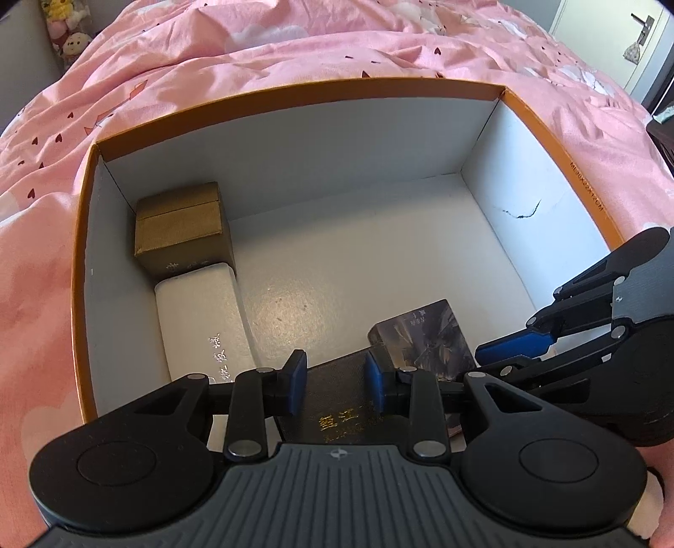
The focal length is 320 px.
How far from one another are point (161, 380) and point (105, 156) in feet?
0.452

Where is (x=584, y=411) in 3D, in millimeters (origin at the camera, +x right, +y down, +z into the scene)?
(82, 43, 74)

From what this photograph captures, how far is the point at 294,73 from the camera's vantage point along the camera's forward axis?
0.286 meters

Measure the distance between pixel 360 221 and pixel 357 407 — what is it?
0.496 feet

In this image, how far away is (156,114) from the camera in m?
0.250

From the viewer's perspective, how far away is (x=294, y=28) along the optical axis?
391 millimetres

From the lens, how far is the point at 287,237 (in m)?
0.245

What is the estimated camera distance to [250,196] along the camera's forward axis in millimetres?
226

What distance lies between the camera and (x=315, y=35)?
0.405 m

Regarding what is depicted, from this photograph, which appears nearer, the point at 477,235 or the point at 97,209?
the point at 97,209

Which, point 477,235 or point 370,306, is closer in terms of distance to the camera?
point 370,306

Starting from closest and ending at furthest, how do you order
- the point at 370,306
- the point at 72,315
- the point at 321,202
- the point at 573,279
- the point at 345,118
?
the point at 72,315 → the point at 573,279 → the point at 345,118 → the point at 370,306 → the point at 321,202

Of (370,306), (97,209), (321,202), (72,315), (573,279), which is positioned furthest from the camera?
(321,202)

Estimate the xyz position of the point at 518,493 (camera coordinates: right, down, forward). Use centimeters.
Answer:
(3.3, 3.9, 4.1)

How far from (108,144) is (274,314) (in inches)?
6.26

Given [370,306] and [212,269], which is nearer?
[212,269]

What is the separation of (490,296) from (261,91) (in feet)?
0.753

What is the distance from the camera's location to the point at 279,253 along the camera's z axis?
9.41 inches

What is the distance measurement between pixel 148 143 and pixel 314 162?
11.9cm

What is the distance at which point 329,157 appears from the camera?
0.722 ft

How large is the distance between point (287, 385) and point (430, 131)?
219 millimetres

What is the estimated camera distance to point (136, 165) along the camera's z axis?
0.154m

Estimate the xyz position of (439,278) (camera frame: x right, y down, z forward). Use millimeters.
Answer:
(82, -3, 247)
